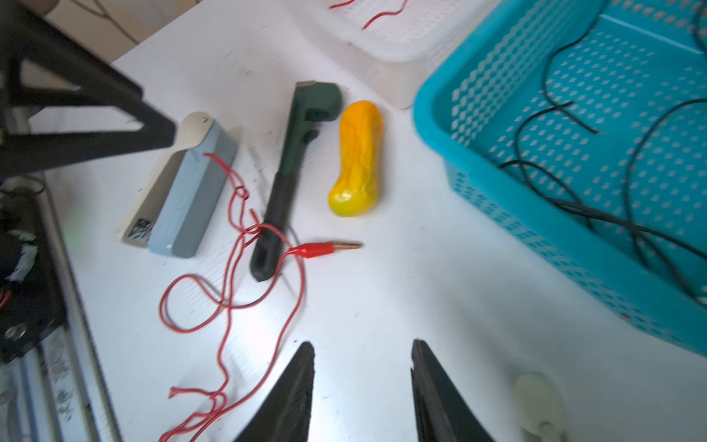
[request] How far the fingers are from the blue basket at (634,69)?
a) 15.5in b) 22.5in c) 10.7in d) 7.4in
[reply] a) 15.5in
